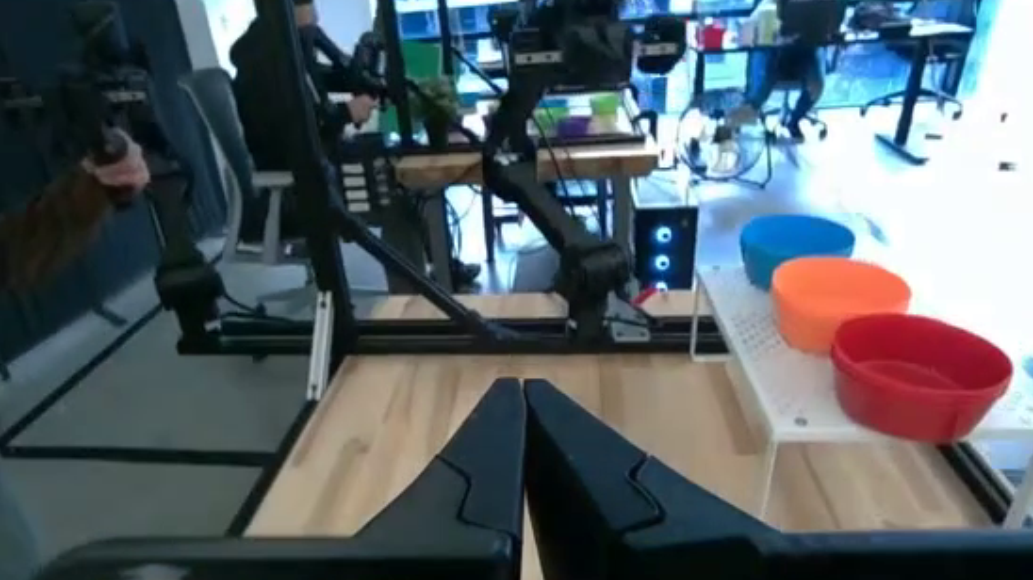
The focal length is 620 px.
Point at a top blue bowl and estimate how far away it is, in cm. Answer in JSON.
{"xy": [783, 236], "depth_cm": 73.7}
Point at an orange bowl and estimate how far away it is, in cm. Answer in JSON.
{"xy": [832, 290], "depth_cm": 61.6}
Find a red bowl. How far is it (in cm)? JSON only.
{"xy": [934, 402], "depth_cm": 44.5}
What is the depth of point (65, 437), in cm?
220.5
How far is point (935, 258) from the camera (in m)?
2.833
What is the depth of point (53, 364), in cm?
264.7
